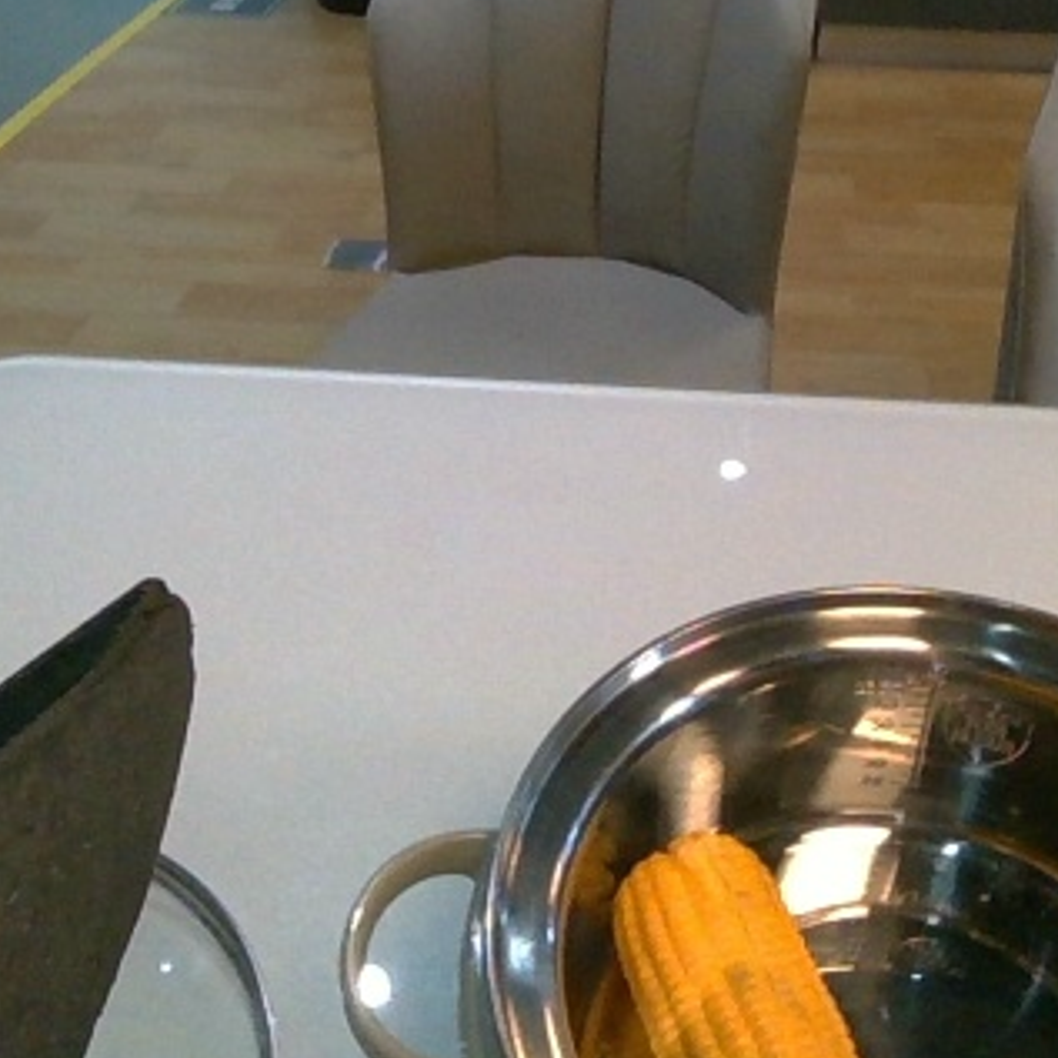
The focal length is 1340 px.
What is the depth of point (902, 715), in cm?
41.3
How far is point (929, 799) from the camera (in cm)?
42.0
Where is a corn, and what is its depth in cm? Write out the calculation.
Pixel: (742, 1026)
Endpoints: (651, 1048), (818, 973)
Apparent size = √((818 - 651)² + (1048 - 973)²) = 183 px
True size ≈ 4.8 cm
Distance = focal length · true size / apparent size = 1340 · 4.8 / 183 = 35.1 cm
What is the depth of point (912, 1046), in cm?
40.6
